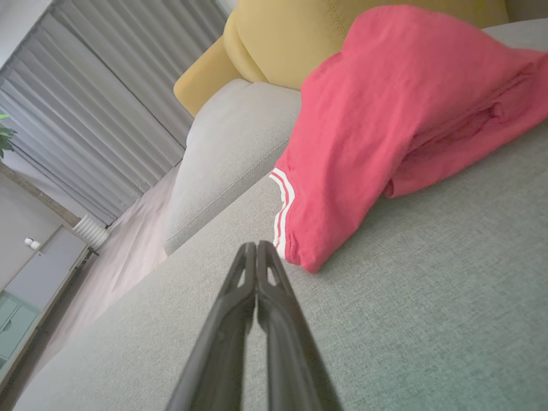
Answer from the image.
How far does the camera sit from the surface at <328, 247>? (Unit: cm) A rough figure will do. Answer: Approx. 21cm.
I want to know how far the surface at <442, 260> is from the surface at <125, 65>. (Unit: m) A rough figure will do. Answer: Approx. 4.01m.
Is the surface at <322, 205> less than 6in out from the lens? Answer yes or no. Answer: No.
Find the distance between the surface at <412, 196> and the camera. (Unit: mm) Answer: Approx. 221mm.
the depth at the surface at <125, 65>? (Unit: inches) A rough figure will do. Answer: Approx. 130in.
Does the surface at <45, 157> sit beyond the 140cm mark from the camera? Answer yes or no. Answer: Yes.
